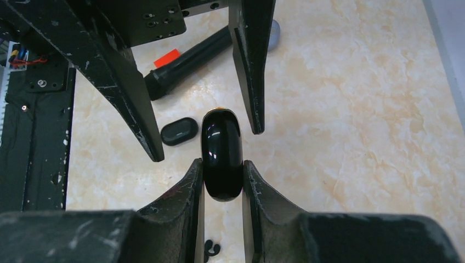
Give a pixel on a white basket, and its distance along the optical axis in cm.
I can't find the white basket in this picture.

